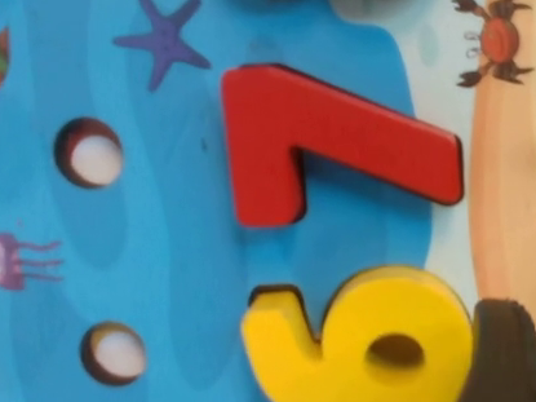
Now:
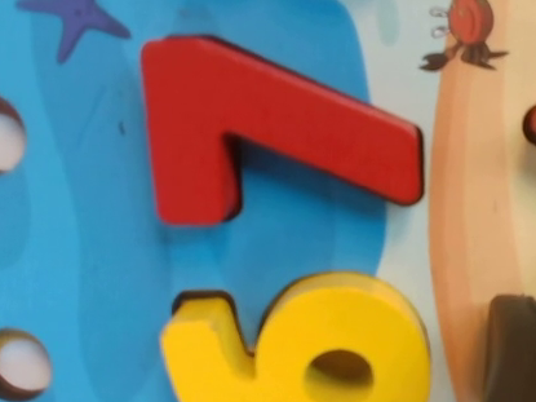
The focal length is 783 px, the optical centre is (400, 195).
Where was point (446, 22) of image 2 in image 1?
[478, 44]
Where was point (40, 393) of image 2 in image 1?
[136, 378]
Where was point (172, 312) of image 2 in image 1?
[248, 304]
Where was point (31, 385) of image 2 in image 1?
[128, 372]
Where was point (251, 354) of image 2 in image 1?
[317, 340]
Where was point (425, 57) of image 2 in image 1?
[461, 75]
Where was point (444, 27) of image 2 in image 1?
[477, 49]
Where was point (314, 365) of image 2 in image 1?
[373, 348]
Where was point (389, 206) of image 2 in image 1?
[434, 206]
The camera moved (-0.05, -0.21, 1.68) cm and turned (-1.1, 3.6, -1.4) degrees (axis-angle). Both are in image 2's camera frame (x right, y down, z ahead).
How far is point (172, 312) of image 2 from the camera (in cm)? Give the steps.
Match in image 1: (248, 304)
Lens distortion: small
Corrected for the turn = (248, 304) rotated by (1.1, -3.6, 1.4) degrees = (194, 286)
Shift in y = 286 - 312 = -26 px
Pixels from centre = 286 - 195 = 91 px
Depth = (focal length · move down - pixels from centre · move ahead) / shift = (783 · (-0.21) - 91 · 1.68) / (-26) = (-164.43 - 152.88) / (-26) = -317.31 / (-26) = 12.2 cm
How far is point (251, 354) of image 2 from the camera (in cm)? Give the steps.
Match in image 1: (317, 340)
Lens distortion: small
Corrected for the turn = (317, 340) rotated by (1.1, -3.6, 1.4) degrees = (264, 323)
Shift in y = 323 - 354 = -31 px
Pixels from centre = 323 - 195 = 128 px
Depth = (focal length · move down - pixels from centre · move ahead) / shift = (783 · (-0.21) - 128 · 1.68) / (-31) = (-164.43 - 215.04) / (-31) = -379.47 / (-31) = 12.2 cm
